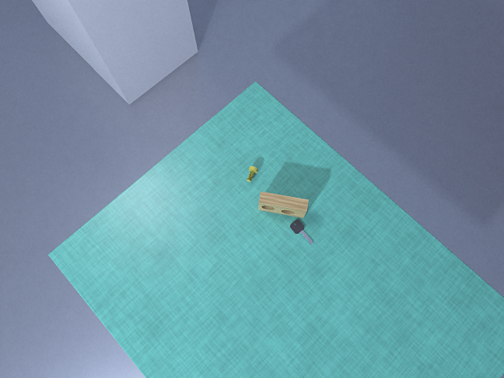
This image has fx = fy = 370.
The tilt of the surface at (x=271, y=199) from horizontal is 1°.
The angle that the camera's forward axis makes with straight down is 19°.
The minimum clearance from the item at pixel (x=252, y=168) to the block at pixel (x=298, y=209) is 4.1 centimeters.
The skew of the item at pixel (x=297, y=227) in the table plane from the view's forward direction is 39°.
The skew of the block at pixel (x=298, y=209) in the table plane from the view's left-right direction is 11°.
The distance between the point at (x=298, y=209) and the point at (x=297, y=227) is 5.6 centimeters.
